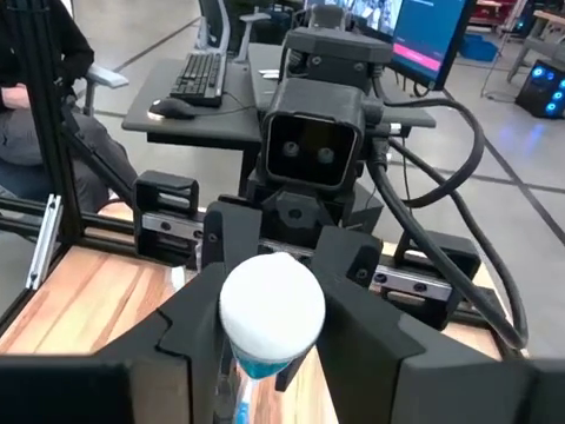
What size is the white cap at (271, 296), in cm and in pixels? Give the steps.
Real size ≈ 2.2 cm
Opposite edges: (271, 254), (271, 362)
Apparent size = 362 − 254 = 108 px
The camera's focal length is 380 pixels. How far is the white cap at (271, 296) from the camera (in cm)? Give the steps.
Distance = focal length × real size ÷ apparent size = 380 × 2.2 ÷ 108 = 7.7 cm
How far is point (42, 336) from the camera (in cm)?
53.4
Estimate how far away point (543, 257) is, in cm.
218.4
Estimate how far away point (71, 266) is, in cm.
64.4
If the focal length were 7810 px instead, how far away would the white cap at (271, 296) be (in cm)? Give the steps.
Distance = focal length × real size ÷ apparent size = 7810 × 2.2 ÷ 108 = 159.1 cm
